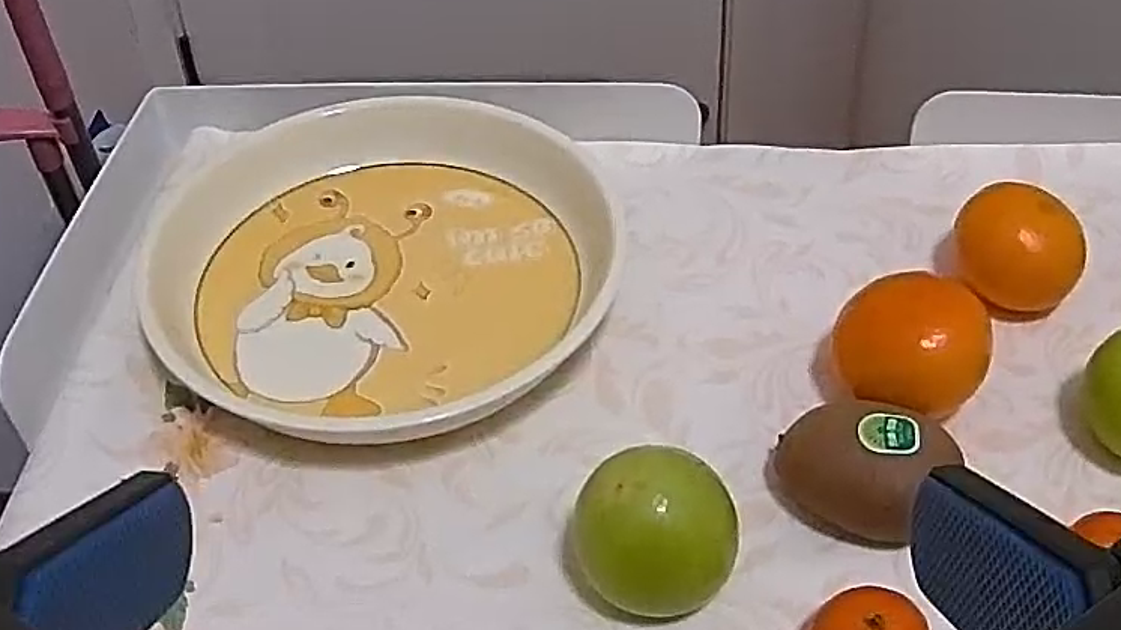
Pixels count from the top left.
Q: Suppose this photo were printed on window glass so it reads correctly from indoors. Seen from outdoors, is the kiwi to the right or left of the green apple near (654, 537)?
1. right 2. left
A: 2.
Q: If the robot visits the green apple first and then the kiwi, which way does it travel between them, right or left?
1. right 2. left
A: 1.
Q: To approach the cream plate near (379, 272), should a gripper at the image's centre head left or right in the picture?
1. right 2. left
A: 2.
